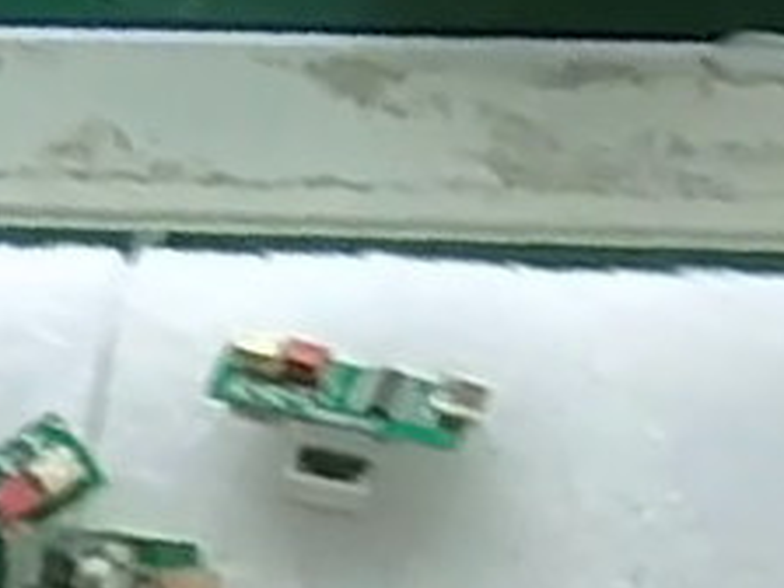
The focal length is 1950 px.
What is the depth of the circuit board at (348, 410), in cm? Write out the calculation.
Edges: (209, 372), (471, 435)
Physical size: about 4.0 cm
Size in pixels = sqrt((471 - 209)^2 + (435 - 372)^2) = 269 px
Distance = focal length * physical size / size in pixels = 1950 * 4.0 / 269 = 29.0 cm
